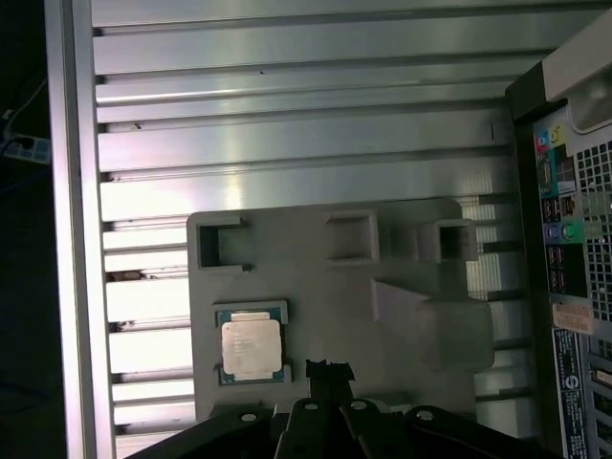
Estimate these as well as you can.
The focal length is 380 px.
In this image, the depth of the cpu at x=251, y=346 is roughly 277 mm.
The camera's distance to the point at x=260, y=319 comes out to 279 mm.
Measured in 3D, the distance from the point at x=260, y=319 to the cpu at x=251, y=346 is 20 mm.
